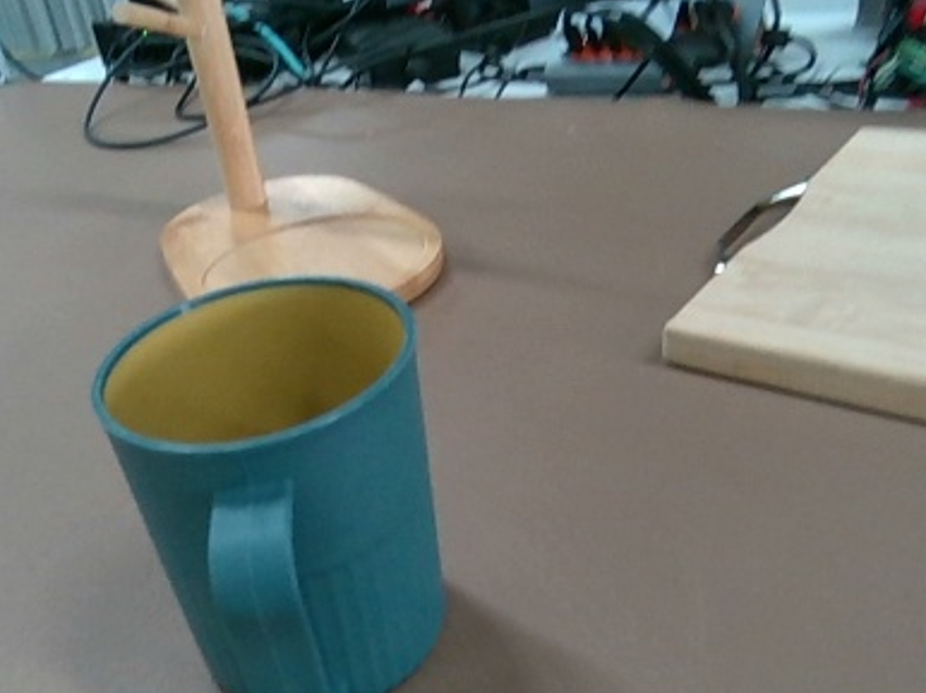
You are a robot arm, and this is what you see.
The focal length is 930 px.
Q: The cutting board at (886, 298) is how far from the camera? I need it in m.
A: 0.35 m.
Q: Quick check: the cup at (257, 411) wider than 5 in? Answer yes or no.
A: No.
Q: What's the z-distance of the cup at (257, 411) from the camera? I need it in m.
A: 0.28 m.
